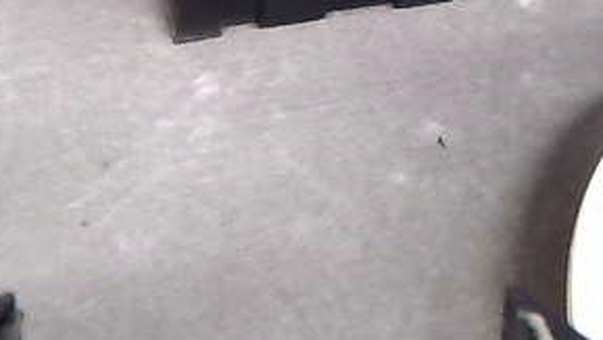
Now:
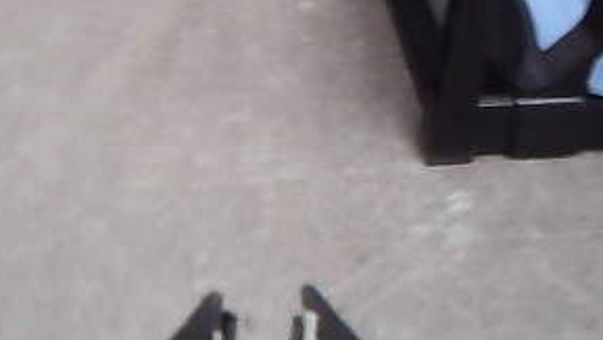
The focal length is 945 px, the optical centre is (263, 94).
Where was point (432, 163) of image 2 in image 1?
[182, 40]
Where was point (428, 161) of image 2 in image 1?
[178, 38]
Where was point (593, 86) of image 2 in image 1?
out of view
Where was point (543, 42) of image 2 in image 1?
out of view
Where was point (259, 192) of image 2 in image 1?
out of view
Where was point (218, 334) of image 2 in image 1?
on the gripper
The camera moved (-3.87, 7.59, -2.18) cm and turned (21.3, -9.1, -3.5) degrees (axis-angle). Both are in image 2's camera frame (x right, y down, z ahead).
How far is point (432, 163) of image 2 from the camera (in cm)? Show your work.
Same point in image 1: (182, 40)
Lens distortion: small
Without the rotation = (182, 40) rotated by (-21.3, 9.1, 3.5) degrees = (326, 402)
Parallax in y = 402 - 163 = 239 px
Pixels from centre = 402 - 94 = 308 px
Depth = (focal length * move down - pixels from centre * move ahead) / parallax = (945 * 7.59 - 308 * (-2.18)) / 239 = (7172.55 - (-671.44)) / 239 = 7843.99 / 239 = 32.8 cm
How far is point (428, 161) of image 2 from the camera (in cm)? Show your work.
Same point in image 1: (178, 38)
Lens distortion: small
Without the rotation = (178, 38) rotated by (-21.3, 9.1, 3.5) degrees = (322, 399)
Parallax in y = 399 - 161 = 238 px
Pixels from centre = 399 - 94 = 305 px
Depth = (focal length * move down - pixels from centre * move ahead) / parallax = (945 * 7.59 - 305 * (-2.18)) / 238 = (7172.55 - (-664.9)) / 238 = 7837.45 / 238 = 32.9 cm
